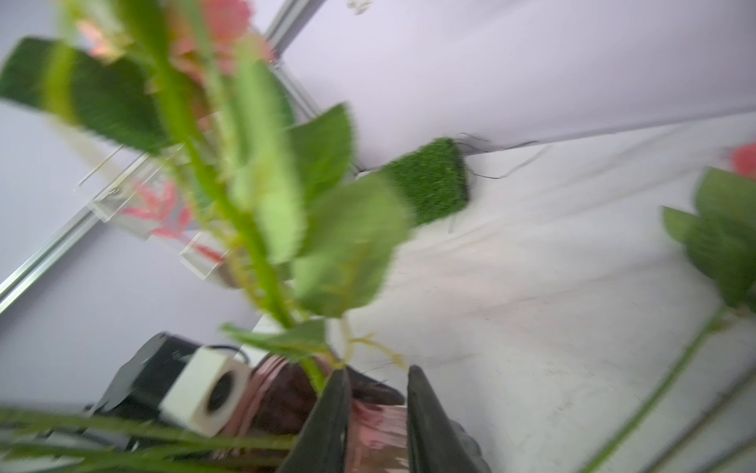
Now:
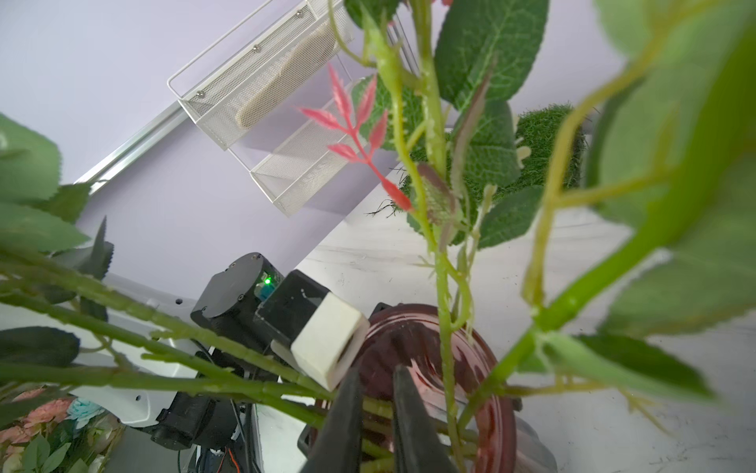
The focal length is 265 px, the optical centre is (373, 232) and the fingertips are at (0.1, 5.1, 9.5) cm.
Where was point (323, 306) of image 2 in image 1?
[192, 361]
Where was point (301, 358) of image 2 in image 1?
[170, 412]
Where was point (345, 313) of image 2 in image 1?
[213, 360]
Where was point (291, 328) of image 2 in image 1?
[159, 388]
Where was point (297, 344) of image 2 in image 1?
[166, 400]
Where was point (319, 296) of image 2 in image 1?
[190, 353]
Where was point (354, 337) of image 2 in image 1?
[230, 382]
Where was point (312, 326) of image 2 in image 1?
[181, 381]
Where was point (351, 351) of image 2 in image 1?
[232, 396]
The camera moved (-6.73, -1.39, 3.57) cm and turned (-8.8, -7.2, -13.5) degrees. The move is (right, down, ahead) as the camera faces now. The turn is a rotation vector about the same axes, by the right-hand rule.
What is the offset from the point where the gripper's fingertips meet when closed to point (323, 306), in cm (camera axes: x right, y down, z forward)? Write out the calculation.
Match in image 1: (192, 361)
Lens distortion: small
Corrected for the turn = (192, 361) rotated by (8.8, 7.2, 13.5) degrees = (227, 271)
Parallax in x = 227 - 323 = -96 px
Pixels from centre = 227 - 373 = -146 px
Depth = (focal length · move right - pixels from centre · move ahead) / parallax = (265 · (-6.73) - (-146) · 3.57) / (-96) = (-1783.45 - (-521.22)) / (-96) = -1262.23 / (-96) = 13.1 cm
Right of the camera ≈ -2.5 cm
Down from the camera ≈ 3.4 cm
Offset = (right, down, depth) - fingertips = (-2.5, 3.4, 13.1) - (0.1, 5.1, 9.5) = (-2.6, -1.7, 3.6) cm
Would the fingertips close on that exact spot? no
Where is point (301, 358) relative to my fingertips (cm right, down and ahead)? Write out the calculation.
Match in image 1: (170, 412)
Lens distortion: small
Corrected for the turn = (170, 412) rotated by (8.8, 7.2, 13.5) degrees = (204, 307)
Parallax in x = 204 - 301 = -97 px
Pixels from centre = 204 - 373 = -169 px
Depth = (focal length · move right - pixels from centre · move ahead) / parallax = (265 · (-6.73) - (-169) · 3.57) / (-97) = (-1783.45 - (-603.33)) / (-97) = -1180.12 / (-97) = 12.2 cm
Right of the camera ≈ -3.3 cm
Down from the camera ≈ 5.4 cm
Offset = (right, down, depth) - fingertips = (-3.3, 5.4, 12.2) - (0.1, 5.1, 9.5) = (-3.4, 0.3, 2.7) cm
Would the fingertips close on that exact spot? no
